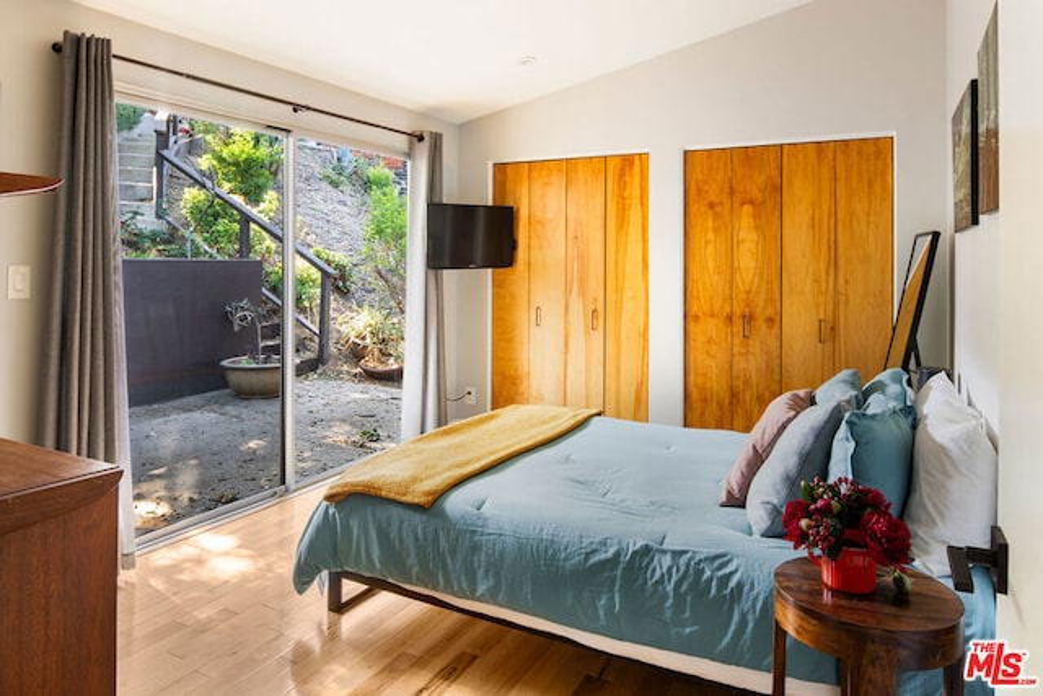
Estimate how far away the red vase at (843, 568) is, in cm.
159.6
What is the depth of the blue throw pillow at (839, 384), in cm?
277.3
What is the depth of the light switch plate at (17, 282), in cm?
282.8
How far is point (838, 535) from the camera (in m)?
1.626
